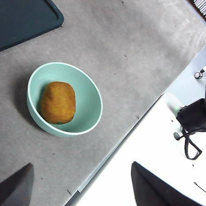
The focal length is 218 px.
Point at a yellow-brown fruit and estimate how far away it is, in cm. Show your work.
Position in the image: (58, 101)
Edges: (58, 81), (58, 124)
Apparent size = 124 - 81 = 43 px
True size: about 6.7 cm
Depth = focal length * true size / apparent size = 218 * 6.7 / 43 = 34.0 cm
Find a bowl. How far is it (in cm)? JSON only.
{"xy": [92, 104], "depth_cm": 36.5}
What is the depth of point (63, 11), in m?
0.48
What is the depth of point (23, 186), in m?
0.10
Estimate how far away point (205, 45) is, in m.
0.78
